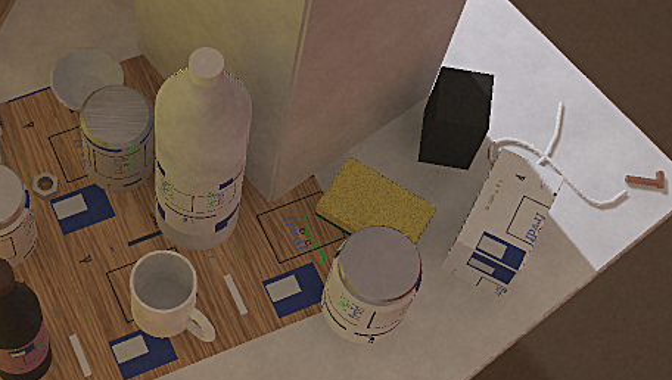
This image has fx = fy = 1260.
Query: camera to the bottle at (201, 152) distance pls
Result: 1.12 m
Query: What's the range from the camera to the jar at (372, 285)?
Result: 1.20 m
Query: camera to the point at (0, 148) distance pls
Result: 1.33 m
Query: What's the z-distance of the point at (385, 93) from the camera?
Result: 1.33 m
Query: What is the distance between the camera and the can at (117, 137)?
Result: 1.25 m
Query: Estimate depth: the point at (176, 46).
Result: 1.32 m
